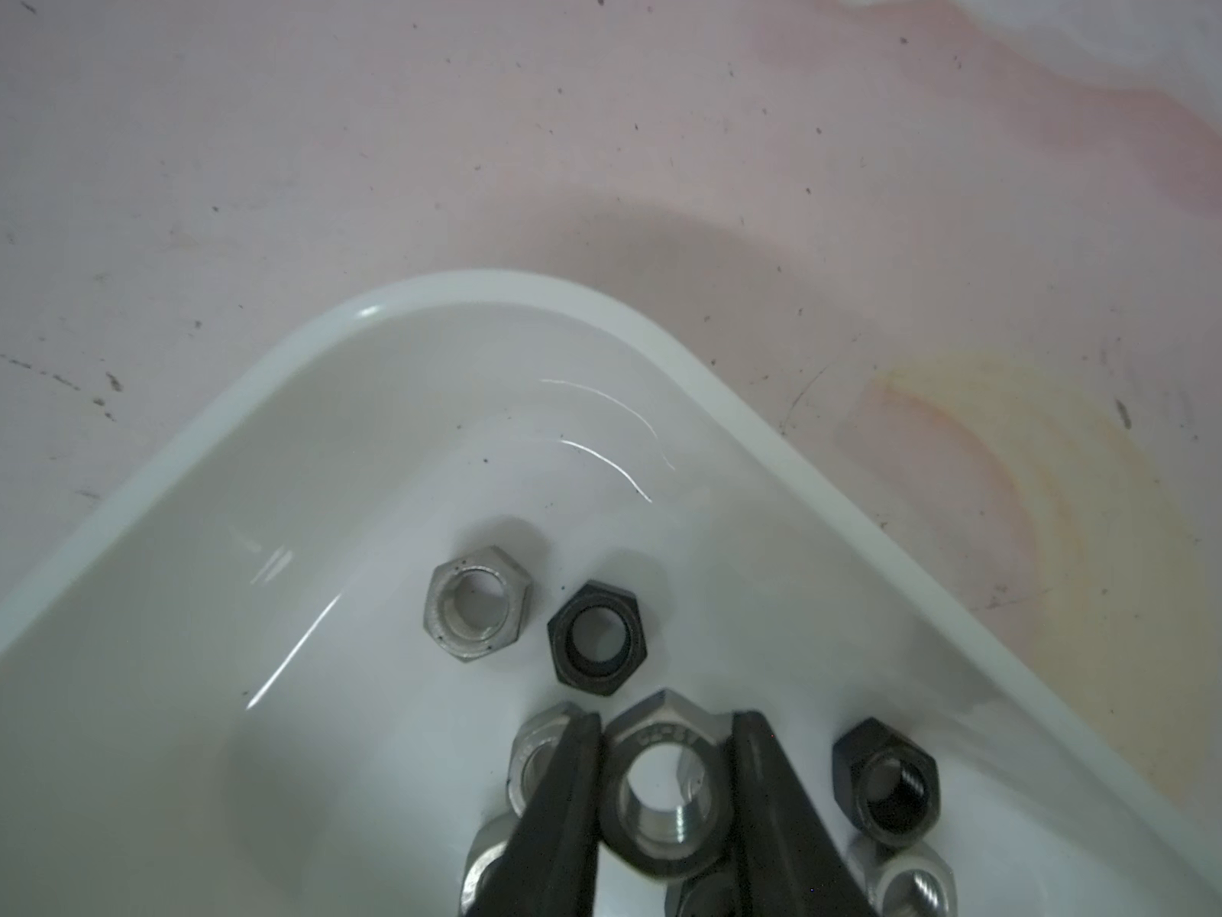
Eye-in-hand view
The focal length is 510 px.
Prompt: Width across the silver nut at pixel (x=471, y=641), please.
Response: 2.7 centimetres.

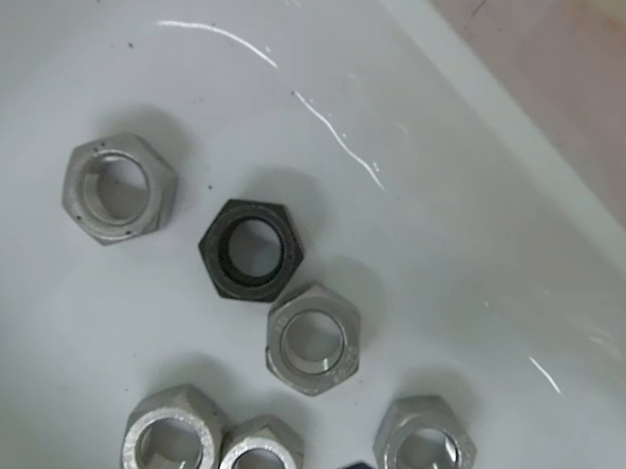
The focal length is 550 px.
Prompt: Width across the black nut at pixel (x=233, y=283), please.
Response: 2.6 centimetres.

